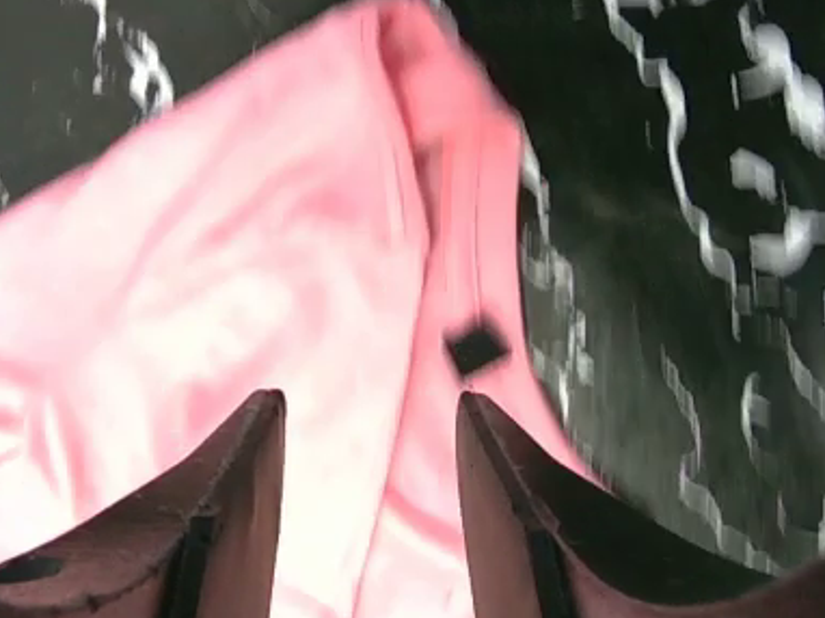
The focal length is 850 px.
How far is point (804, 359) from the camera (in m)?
0.229
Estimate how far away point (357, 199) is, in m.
0.259
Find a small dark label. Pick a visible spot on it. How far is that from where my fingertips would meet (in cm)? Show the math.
Where the fingertips would meet: pixel (367, 411), depth ≈ 14.9 cm
Small dark label: pixel (476, 348), depth ≈ 26.2 cm
Forward = object depth - fingertip depth = 26.2 - 14.9 = 11.3 cm
Right of the fingertips ≈ 3.2 cm
Down from the fingertips ≈ -0.5 cm
Total distance = sqrt(forward^2 + right^2 + down^2) = sqrt(11.3^2 + 3.2^2 + (-0.5)^2) = 11.8 cm
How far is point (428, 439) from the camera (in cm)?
28.3
